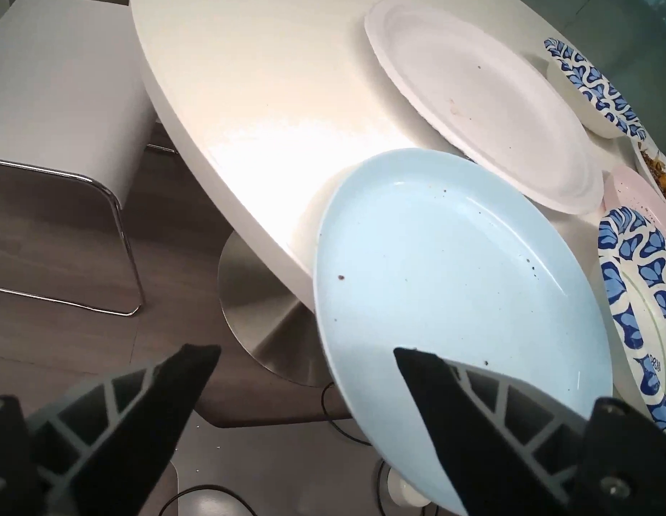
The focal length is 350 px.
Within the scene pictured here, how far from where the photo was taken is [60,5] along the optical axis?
1.747ft

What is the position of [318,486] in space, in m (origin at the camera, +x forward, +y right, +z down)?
(0.712, -0.026, 0.492)

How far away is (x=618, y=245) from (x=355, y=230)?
0.22 m

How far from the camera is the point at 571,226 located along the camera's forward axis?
272 mm

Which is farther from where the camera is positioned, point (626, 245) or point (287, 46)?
point (626, 245)

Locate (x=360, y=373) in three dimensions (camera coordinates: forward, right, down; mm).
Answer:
(140, 12, 47)

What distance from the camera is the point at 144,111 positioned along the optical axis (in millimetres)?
521

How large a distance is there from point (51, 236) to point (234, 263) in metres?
0.47

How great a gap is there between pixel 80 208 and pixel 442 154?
3.172 feet

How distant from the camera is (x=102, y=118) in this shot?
1.542 feet

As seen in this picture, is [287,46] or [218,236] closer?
[287,46]

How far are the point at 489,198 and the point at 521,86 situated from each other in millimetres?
224

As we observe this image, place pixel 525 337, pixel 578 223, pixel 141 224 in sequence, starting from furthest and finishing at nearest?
pixel 141 224, pixel 578 223, pixel 525 337

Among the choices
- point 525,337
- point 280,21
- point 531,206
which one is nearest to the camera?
point 525,337

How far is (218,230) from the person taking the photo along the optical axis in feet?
3.22

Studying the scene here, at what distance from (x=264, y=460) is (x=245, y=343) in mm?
270

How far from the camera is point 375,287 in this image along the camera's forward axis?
0.543 ft

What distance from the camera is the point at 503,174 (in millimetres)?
223

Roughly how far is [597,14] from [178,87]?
3.783 ft

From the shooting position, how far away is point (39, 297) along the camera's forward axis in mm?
700

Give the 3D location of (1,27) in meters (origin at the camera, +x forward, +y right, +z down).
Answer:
(0.465, -0.606, -0.431)

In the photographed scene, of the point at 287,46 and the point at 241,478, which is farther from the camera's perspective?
the point at 241,478

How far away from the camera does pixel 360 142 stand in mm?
213
